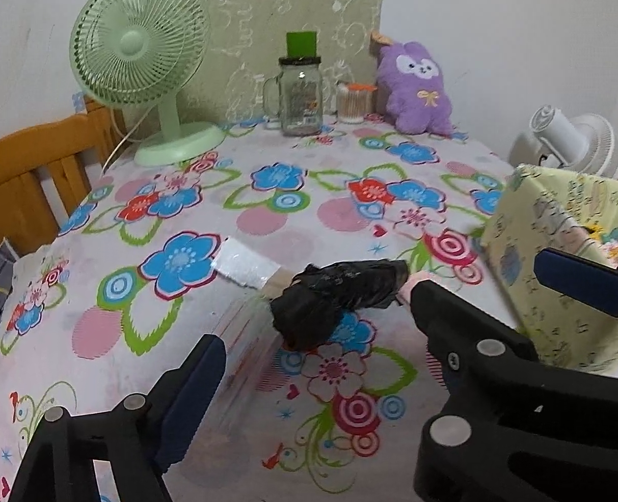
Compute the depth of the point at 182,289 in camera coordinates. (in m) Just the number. 0.250
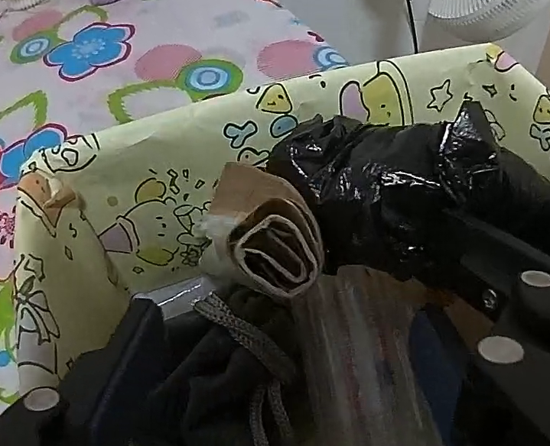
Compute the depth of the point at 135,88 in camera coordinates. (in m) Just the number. 0.322
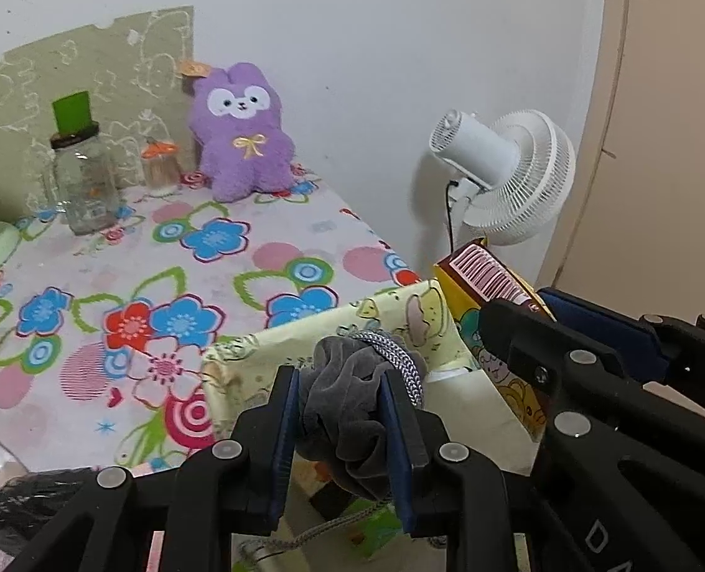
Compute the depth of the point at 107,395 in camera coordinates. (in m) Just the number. 0.246
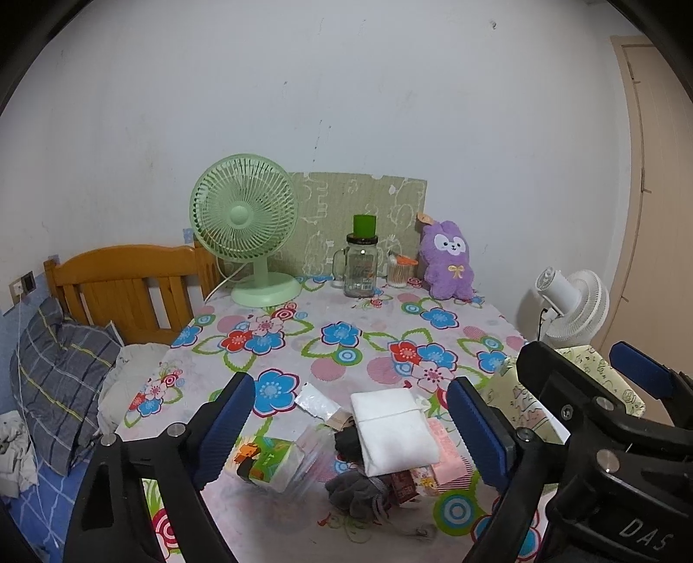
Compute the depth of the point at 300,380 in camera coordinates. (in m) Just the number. 0.370
